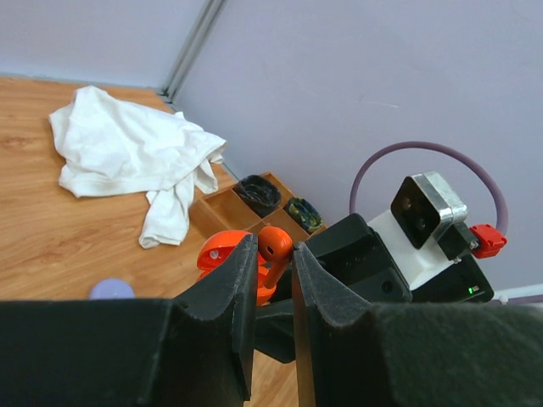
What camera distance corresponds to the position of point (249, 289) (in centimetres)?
9.7

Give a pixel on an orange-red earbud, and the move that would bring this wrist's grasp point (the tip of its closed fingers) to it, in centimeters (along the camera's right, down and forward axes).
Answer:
(277, 241), offset (0.1, -0.4, -1.3)

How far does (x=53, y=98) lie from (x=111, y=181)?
0.744 feet

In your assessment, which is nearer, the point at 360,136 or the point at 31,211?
the point at 31,211

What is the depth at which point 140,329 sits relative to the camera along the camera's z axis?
0.032 meters

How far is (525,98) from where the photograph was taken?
0.536 meters

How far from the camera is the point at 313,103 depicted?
0.714 meters

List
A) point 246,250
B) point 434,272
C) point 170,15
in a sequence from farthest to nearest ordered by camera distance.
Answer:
point 170,15
point 434,272
point 246,250

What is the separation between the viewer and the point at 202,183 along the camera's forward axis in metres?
0.645

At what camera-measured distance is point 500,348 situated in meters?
0.031

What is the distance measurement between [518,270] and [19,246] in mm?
771

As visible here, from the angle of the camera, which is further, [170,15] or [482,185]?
[170,15]

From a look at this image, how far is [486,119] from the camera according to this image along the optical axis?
0.568m

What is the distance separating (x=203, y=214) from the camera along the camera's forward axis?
549 millimetres

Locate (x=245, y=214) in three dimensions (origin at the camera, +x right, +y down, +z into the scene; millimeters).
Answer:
(-57, 14, 610)

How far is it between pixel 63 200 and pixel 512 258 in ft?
2.440

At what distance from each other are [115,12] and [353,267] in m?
0.666

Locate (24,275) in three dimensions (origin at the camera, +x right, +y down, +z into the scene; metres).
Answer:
(-0.272, 0.074, 0.352)
